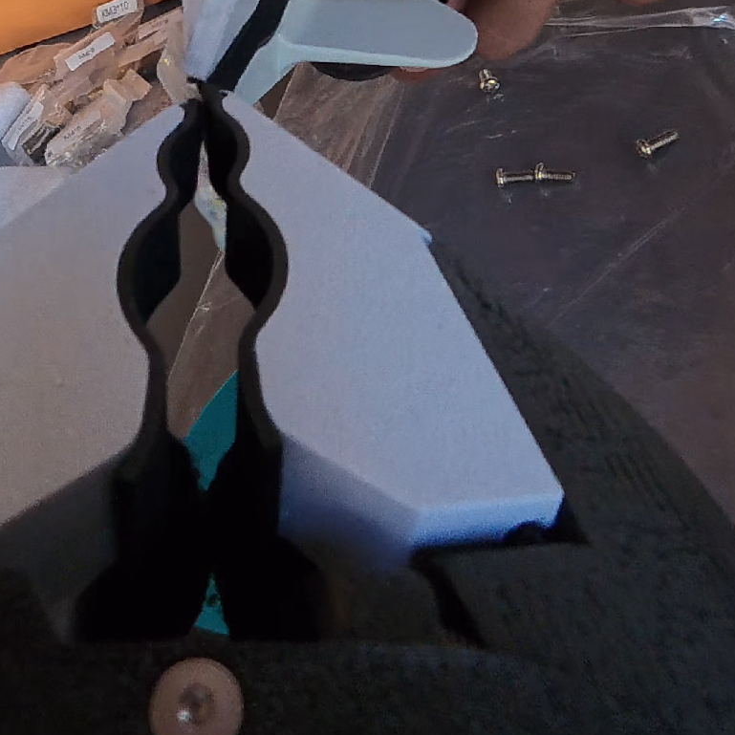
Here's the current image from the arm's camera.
> Depth-wise, how much farther is pixel (477, 118) than pixel (32, 422)? Tell me briefly.
Pixel (477, 118) sits deeper in the scene than pixel (32, 422), by 18 cm.
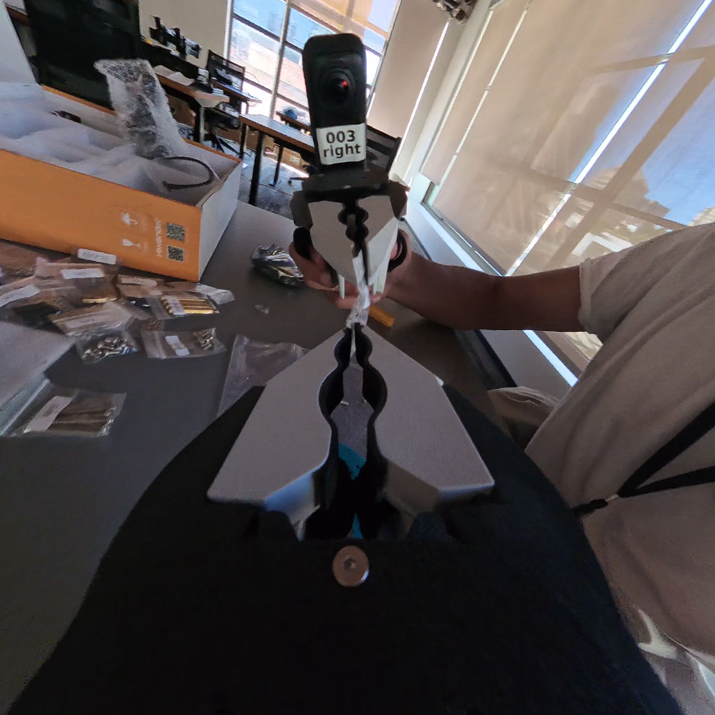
> Depth-wise, how much farther is pixel (358, 68) than pixel (308, 699)? Tell me briefly.
Pixel (358, 68) sits deeper in the scene than pixel (308, 699), by 17 cm.
